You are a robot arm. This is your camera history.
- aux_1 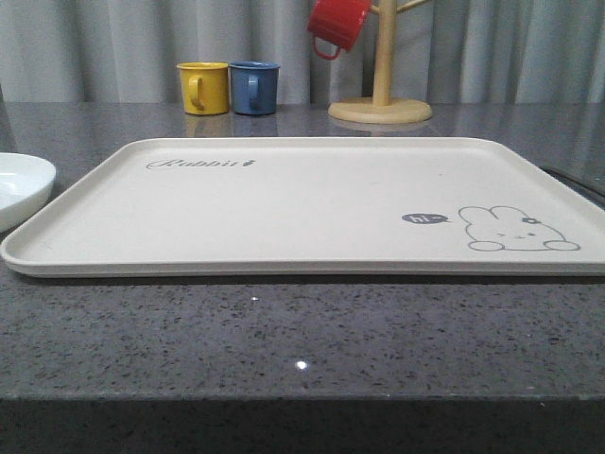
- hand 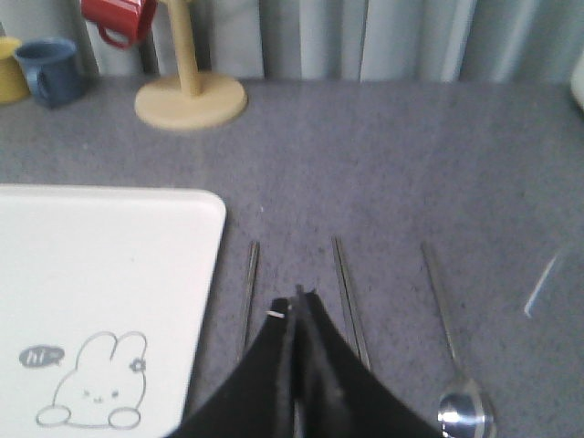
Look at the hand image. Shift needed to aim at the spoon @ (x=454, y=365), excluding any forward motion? right 116 millimetres and down 151 millimetres
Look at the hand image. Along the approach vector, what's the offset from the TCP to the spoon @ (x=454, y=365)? about 171 millimetres
